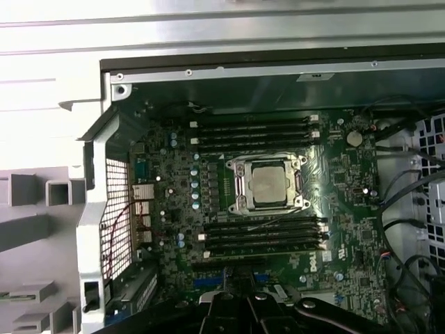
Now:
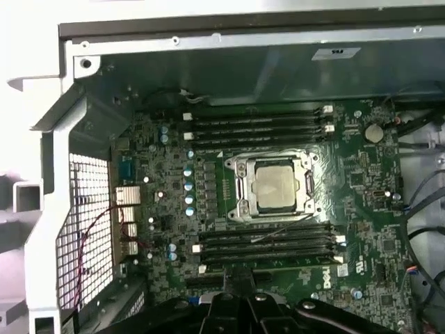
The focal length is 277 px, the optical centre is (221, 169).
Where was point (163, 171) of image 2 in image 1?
[172, 171]
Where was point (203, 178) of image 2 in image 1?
[207, 177]
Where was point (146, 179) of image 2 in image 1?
[158, 178]
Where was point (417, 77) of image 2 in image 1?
[387, 92]
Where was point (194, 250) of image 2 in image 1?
[199, 239]
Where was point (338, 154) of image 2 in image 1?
[324, 156]
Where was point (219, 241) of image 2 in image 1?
[221, 231]
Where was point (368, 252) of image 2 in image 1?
[348, 240]
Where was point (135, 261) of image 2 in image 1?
[149, 248]
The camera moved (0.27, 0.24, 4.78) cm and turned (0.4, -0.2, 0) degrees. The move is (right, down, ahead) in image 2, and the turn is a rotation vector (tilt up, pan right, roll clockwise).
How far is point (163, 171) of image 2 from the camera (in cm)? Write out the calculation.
Match in image 1: (172, 171)
Lens distortion: small
Corrected for the turn = (172, 171) rotated by (-0.4, 0.2, 0) degrees = (173, 173)
Disparity in x = 173 − 163 = 10 px
Pixels from centre = 173 − 221 = -48 px
Depth = (focal length × move right − pixels from centre × move ahead) ÷ disparity = (277 × 0.27 − (-48) × 4.78) ÷ 10 = (74.79 − (-229.44)) ÷ 10 = 304.23 ÷ 10 = 30.4 cm
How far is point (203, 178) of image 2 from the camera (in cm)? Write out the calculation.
Match in image 1: (207, 177)
Lens distortion: small
Corrected for the turn = (207, 177) rotated by (-0.4, 0.2, 0) degrees = (208, 179)
Disparity in x = 208 − 203 = 5 px, too small to triangulate
Depth by eye ≈ 29.6 cm
